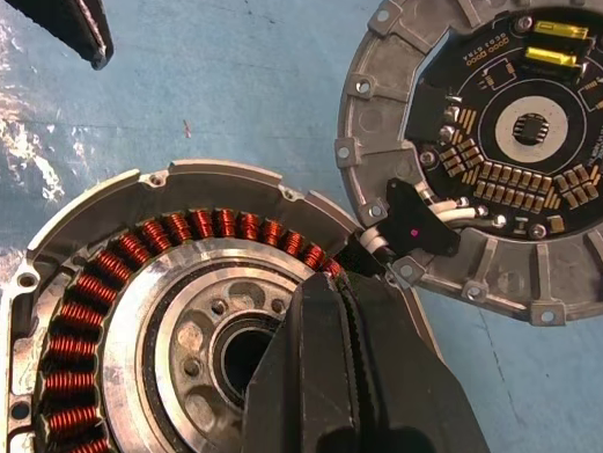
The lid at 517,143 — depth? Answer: 11.2 cm.
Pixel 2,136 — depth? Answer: 12.6 cm.
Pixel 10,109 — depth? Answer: 13.2 cm.
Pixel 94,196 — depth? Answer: 9.2 cm.
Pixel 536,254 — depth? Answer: 11.1 cm.
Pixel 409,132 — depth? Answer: 11.8 cm.
